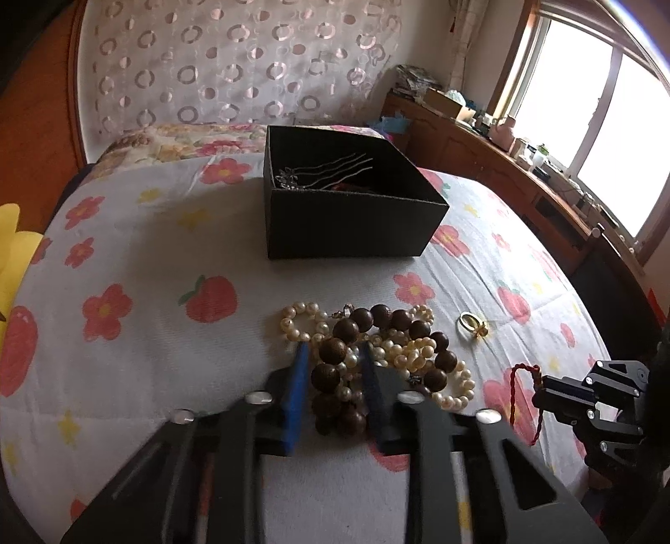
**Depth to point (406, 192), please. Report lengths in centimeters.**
21.6 centimetres.

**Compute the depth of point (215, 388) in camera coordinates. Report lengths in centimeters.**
11.4 centimetres.

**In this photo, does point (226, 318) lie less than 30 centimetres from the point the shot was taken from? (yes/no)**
Yes.

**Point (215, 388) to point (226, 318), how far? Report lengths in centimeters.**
4.3 centimetres.

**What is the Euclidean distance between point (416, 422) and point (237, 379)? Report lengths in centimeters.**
9.2 centimetres.

